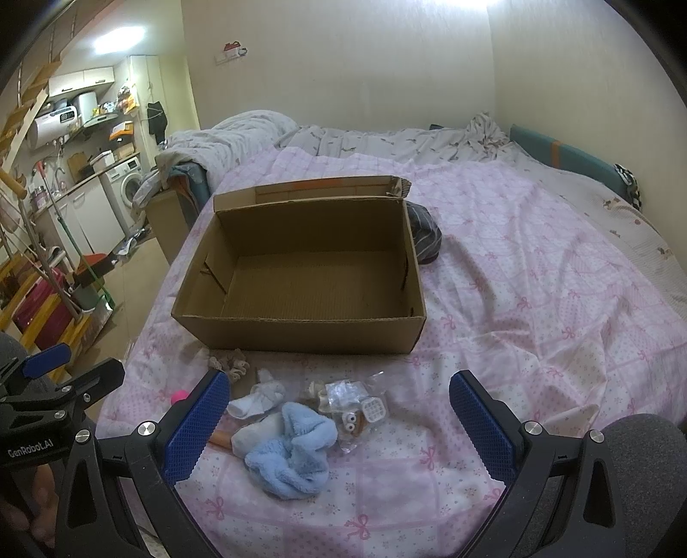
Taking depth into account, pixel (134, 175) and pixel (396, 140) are 275cm apart.
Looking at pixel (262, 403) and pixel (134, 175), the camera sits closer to pixel (262, 403).
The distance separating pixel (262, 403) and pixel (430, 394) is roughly 17cm.
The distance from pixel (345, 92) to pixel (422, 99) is 51cm.
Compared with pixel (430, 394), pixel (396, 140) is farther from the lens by 88cm.
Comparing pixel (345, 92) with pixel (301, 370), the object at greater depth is pixel (345, 92).
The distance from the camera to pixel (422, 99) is 131cm.
